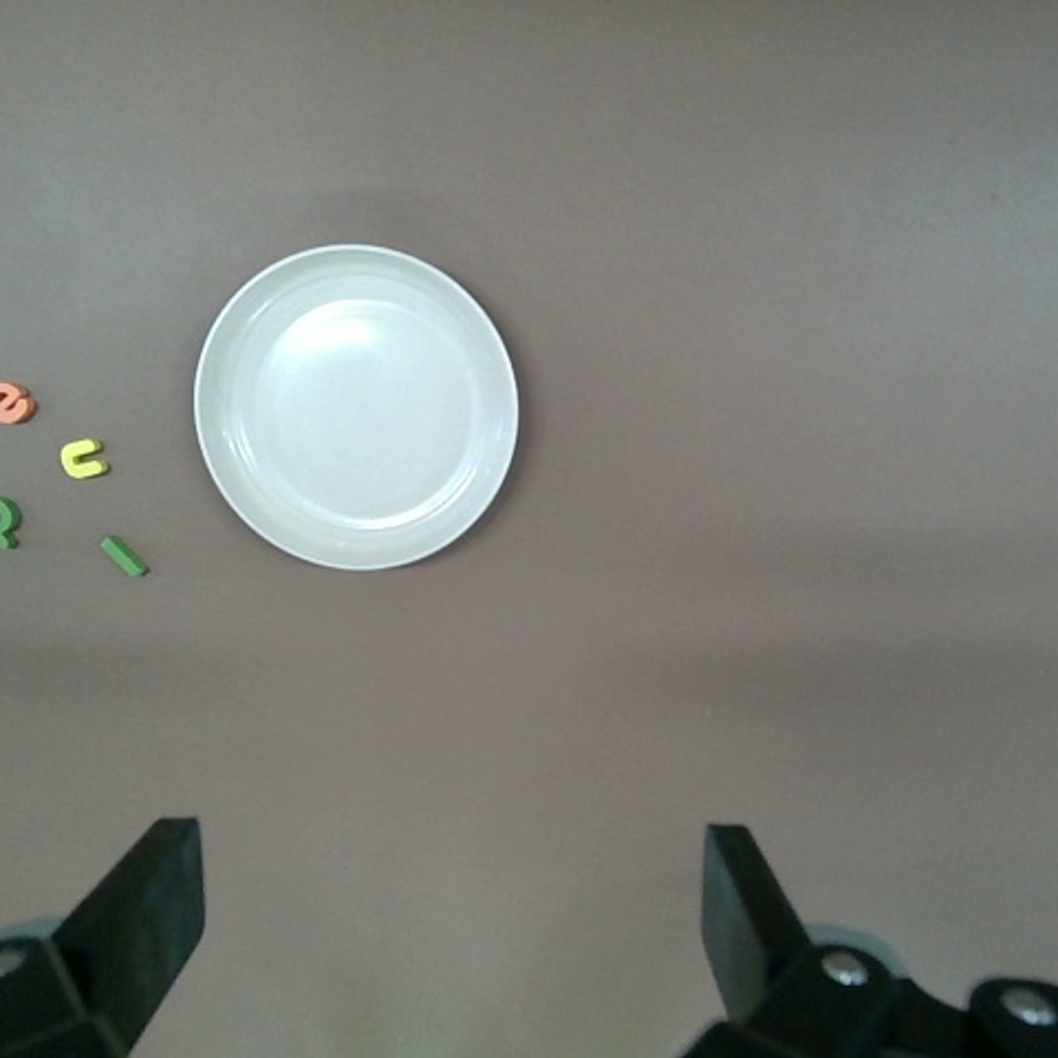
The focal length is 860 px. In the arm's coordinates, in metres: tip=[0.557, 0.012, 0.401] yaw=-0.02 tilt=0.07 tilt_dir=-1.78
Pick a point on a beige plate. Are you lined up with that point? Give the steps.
Beige plate: at (358, 404)
Going straight down, the gripper lands at: (501, 512)
Error right in the picture ≈ -0.089 m
Error up in the picture ≈ 0.072 m
Picture right, in the arm's axes = (cos(yaw), sin(yaw)) = (cos(-0.02), sin(-0.02)) = (1.000, -0.020)
Picture up, in the arm's axes = (-sin(yaw), cos(yaw)) = (0.020, 1.000)
Move = error right × picture right + error up × picture up = -0.089 × (1.000, -0.020) + 0.072 × (0.020, 1.000) = (-0.088, 0.074) m
New position = tip + move = (0.557, 0.012) + (-0.088, 0.074) = (0.469, 0.086) m
Distance to move = √((-0.088)² + 0.074²) = 0.115 m
Lined up (within 0.02 m)? 0.115 ≥ 0.02, so no
